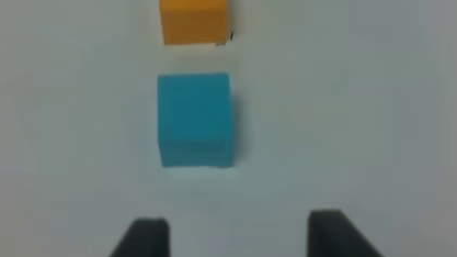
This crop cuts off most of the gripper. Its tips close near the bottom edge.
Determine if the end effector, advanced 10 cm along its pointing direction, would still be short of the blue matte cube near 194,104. yes
